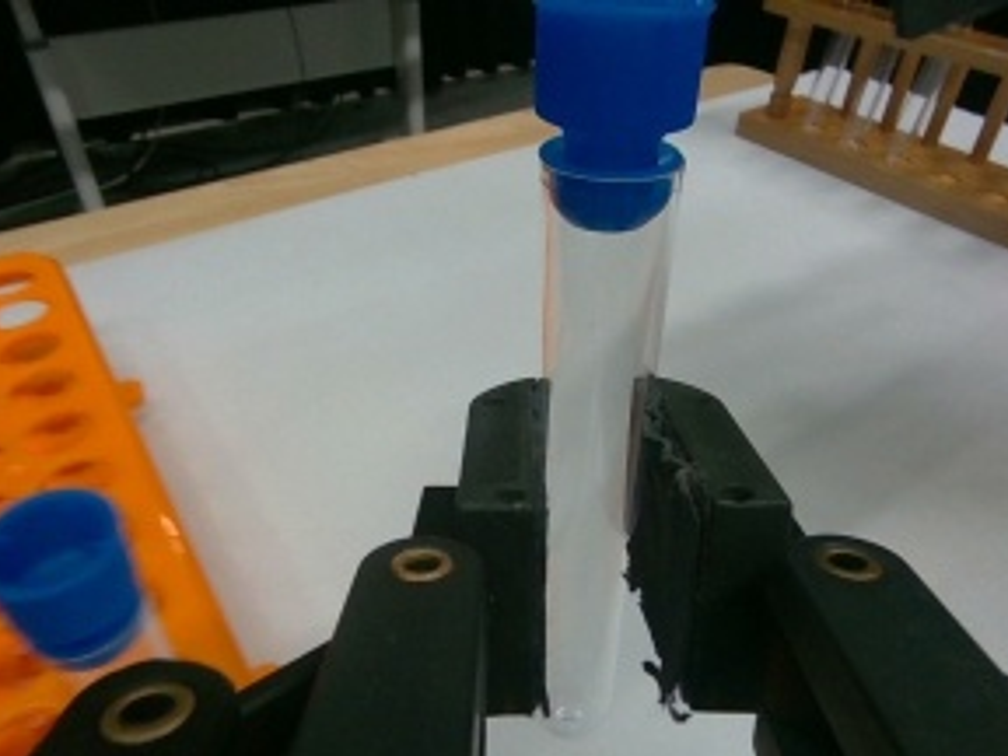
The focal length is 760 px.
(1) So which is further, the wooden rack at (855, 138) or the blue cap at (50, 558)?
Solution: The wooden rack
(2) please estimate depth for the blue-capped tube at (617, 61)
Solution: 2.3 in
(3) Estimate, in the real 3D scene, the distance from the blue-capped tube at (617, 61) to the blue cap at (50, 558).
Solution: 3.3 in
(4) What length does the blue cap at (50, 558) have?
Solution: 0.8 in
